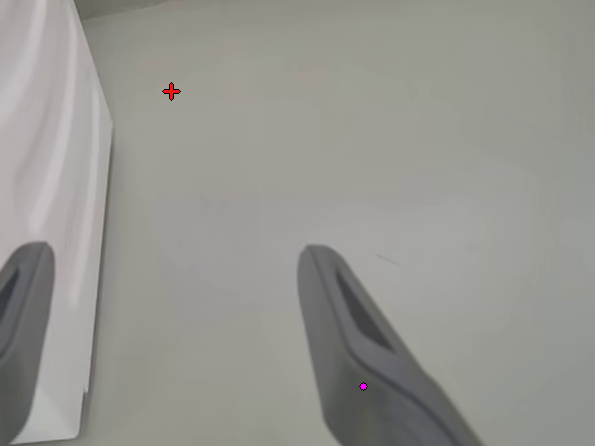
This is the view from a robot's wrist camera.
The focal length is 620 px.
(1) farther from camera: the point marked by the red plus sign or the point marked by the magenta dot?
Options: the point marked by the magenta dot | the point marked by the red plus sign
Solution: the point marked by the red plus sign
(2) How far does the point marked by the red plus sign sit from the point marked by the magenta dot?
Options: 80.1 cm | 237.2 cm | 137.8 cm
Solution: 80.1 cm
